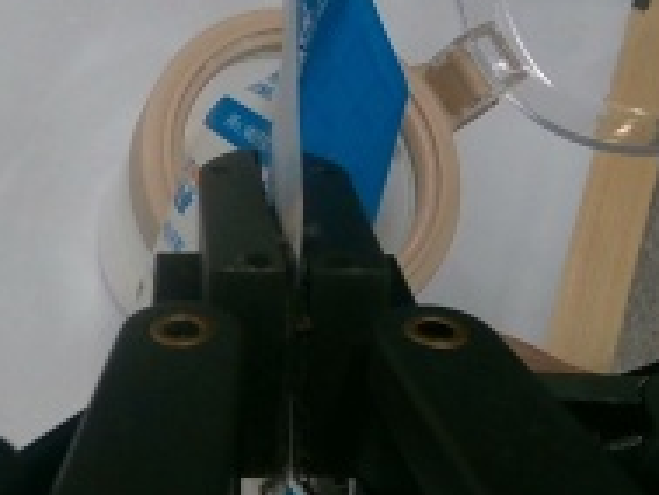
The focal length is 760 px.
Point (116,266) vs point (611,15): is the first one farther from the camera?

No

What distance is point (489,22) from the camera at?

7.3 inches

Guess how far point (489,217) is from the lens.

12.3 inches

the depth at point (406,266)?

7.2 inches

Which of point (573,475) and point (409,54) is at the greater distance from the camera?

Point (409,54)

Estimate, in the real 3D scene, the distance from point (409,54) to point (489,217).

2.9 inches

